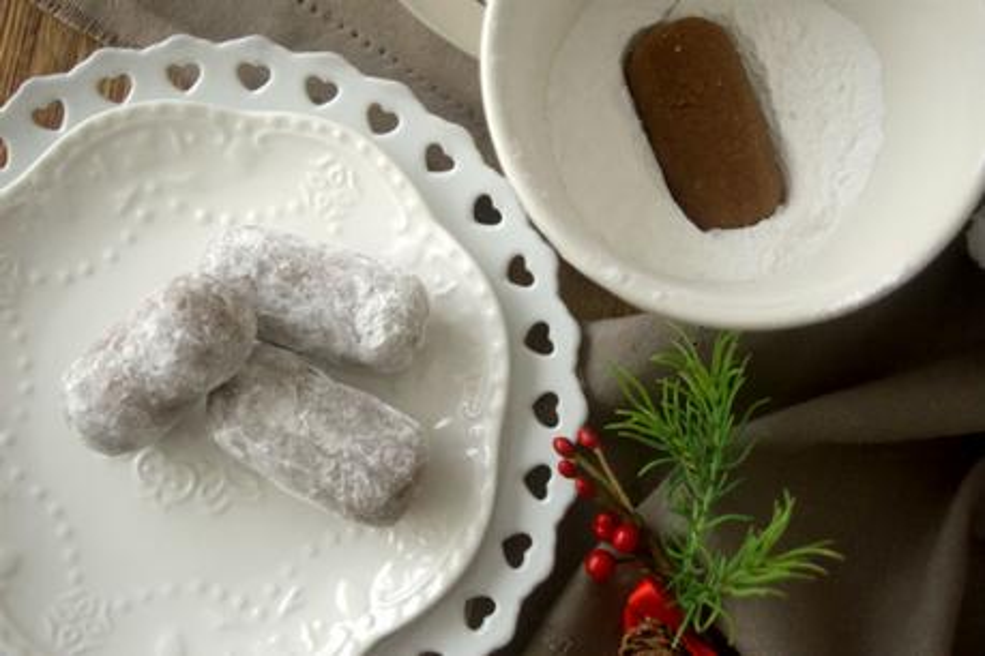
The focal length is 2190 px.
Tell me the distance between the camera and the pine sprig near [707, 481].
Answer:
612 millimetres
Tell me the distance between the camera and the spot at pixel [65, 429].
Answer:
639 millimetres
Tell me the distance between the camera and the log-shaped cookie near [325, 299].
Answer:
623 millimetres
